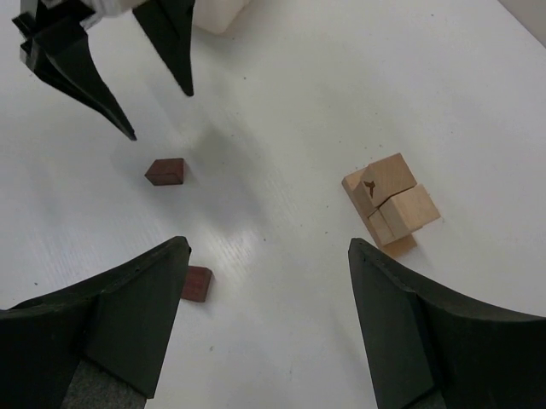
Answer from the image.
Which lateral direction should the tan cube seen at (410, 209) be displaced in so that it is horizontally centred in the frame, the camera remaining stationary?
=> Left
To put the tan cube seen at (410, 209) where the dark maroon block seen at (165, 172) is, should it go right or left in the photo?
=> Left
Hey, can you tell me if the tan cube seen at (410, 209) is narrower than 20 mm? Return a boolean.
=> False
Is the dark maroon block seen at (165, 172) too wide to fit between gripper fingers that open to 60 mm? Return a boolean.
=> False
